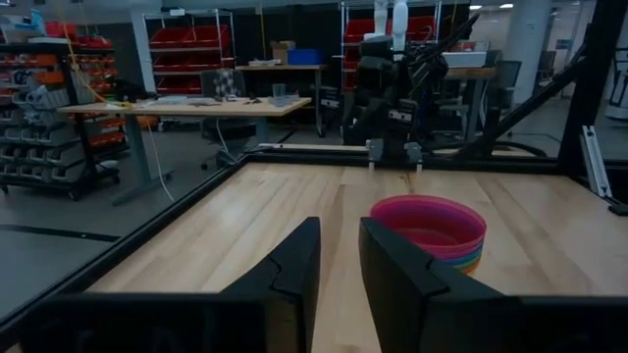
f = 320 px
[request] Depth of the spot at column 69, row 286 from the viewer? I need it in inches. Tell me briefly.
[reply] Roughly 14.3 in from the viewpoint.
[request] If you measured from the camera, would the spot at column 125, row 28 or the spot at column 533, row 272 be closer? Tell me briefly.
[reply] the spot at column 533, row 272
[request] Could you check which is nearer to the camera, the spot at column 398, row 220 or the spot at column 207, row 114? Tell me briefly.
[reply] The spot at column 398, row 220 is closer to the camera.
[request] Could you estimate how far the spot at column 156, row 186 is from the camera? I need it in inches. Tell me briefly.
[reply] Maybe 127.2 in.
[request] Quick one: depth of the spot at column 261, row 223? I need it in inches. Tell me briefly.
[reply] Roughly 20.8 in.
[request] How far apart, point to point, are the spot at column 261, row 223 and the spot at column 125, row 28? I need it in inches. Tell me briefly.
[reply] Straight line: 225.9 in.
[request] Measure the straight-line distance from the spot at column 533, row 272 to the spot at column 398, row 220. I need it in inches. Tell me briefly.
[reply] The distance is about 7.1 in.
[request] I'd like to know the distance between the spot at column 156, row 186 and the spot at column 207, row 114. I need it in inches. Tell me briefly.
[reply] Just about 51.0 in.
